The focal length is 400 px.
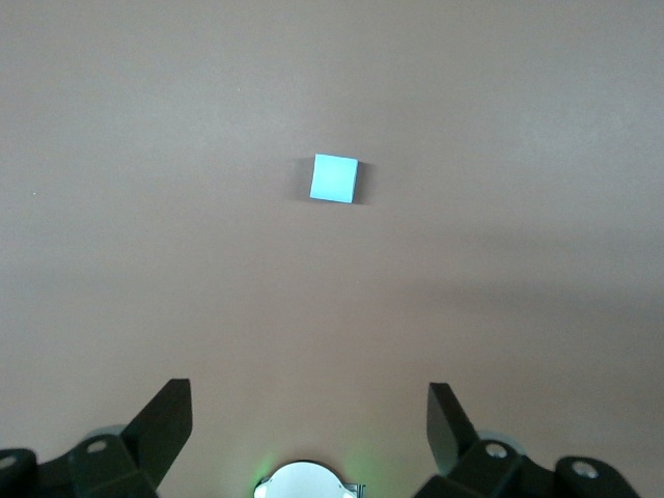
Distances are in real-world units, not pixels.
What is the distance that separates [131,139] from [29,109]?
170 millimetres

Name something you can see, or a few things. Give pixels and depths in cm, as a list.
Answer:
- blue block (334, 176): 56.5 cm

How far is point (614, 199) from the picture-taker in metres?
0.599

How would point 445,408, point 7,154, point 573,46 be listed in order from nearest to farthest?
point 445,408 → point 573,46 → point 7,154

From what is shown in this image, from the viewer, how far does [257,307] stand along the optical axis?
26.30 inches

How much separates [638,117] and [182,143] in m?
0.680

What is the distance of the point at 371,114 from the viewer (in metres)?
0.600

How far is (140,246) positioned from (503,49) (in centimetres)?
63.6

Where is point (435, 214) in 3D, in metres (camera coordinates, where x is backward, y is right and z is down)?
(-0.621, 0.154, -0.061)

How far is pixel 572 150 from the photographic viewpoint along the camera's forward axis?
590 millimetres

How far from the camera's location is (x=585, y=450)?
2.210ft

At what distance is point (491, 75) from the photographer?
1.897 feet

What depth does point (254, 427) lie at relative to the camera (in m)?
0.711

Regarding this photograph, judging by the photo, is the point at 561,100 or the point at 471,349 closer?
the point at 561,100

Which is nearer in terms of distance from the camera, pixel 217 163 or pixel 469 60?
pixel 469 60

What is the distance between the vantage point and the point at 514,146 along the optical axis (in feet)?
1.951

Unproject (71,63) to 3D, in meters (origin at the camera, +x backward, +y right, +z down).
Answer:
(-0.615, -0.408, -0.293)

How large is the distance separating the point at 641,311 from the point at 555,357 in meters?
0.148
